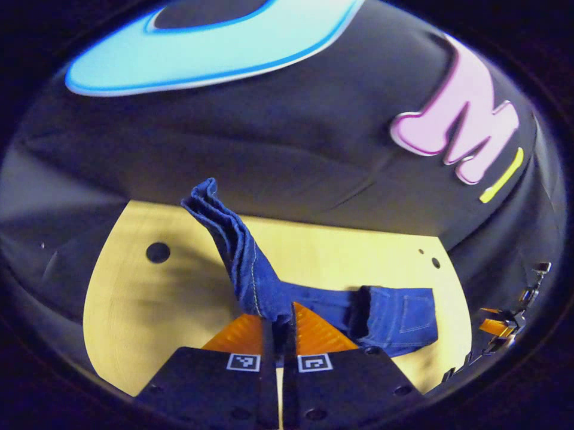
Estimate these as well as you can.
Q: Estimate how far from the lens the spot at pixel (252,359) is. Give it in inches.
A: 2.3
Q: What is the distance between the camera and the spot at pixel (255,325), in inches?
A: 3.7
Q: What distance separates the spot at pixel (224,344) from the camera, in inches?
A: 2.7
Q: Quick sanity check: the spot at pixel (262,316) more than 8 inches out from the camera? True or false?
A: false
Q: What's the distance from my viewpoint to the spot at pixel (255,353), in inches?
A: 2.5
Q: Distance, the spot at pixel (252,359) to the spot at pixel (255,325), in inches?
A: 1.5
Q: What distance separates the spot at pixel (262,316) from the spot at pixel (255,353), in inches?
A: 1.7
